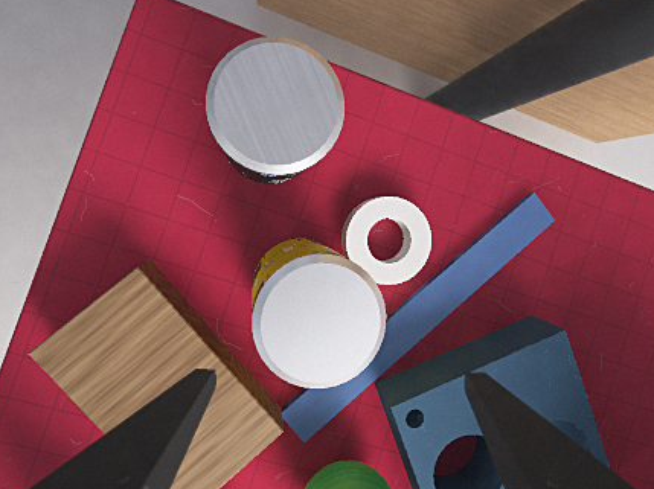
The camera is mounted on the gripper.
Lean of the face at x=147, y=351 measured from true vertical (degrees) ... 90
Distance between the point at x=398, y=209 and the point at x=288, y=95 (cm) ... 14
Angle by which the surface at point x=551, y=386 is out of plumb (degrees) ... 90
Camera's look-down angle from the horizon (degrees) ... 81
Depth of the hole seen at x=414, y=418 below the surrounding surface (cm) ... 1
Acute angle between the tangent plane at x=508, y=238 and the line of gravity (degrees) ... 90
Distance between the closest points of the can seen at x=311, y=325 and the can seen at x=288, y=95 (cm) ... 4
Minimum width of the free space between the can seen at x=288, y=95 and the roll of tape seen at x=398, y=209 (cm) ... 5
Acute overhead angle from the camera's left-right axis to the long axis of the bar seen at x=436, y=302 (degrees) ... 39
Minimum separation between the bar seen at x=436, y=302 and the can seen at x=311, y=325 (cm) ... 3
